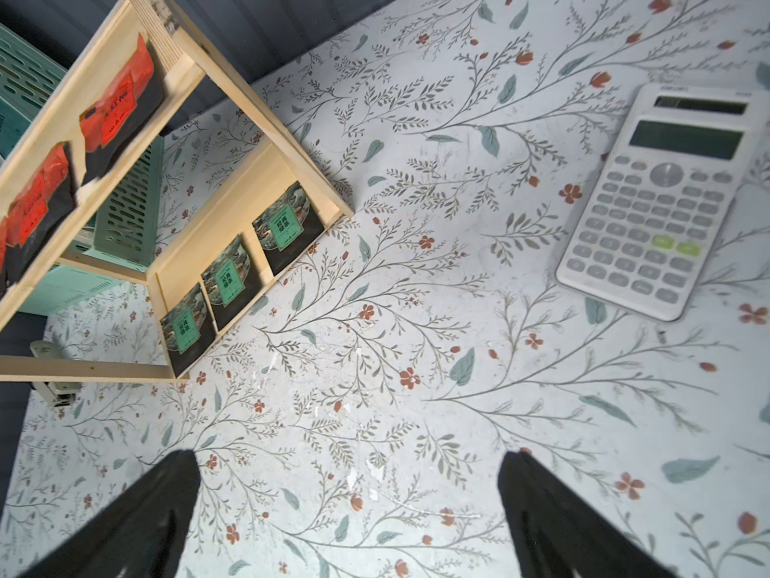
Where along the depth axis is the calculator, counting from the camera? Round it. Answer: Around 24cm
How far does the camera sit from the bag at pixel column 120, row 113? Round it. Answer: Around 22cm
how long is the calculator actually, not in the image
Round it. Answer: Around 18cm
